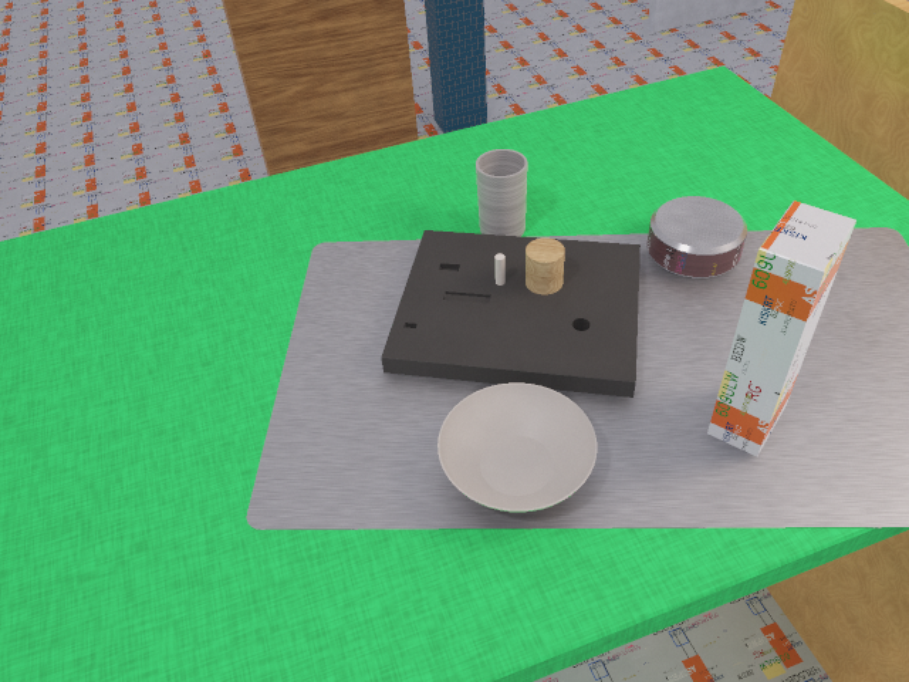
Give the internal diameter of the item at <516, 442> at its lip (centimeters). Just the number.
10.9

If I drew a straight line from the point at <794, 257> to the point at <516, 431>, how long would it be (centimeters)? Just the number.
23.5

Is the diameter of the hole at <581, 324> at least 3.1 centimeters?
no

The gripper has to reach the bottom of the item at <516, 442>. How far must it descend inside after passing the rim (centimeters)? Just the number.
2.7

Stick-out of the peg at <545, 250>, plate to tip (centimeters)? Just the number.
3.6

